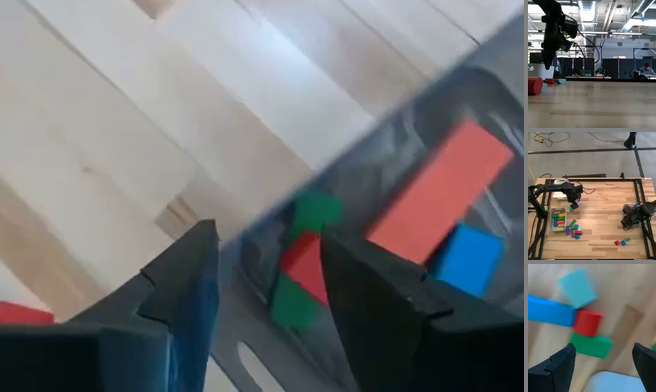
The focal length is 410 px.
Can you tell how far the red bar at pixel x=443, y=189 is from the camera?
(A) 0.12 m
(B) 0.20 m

(B) 0.20 m

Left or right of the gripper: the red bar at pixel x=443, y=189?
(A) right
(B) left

(A) right

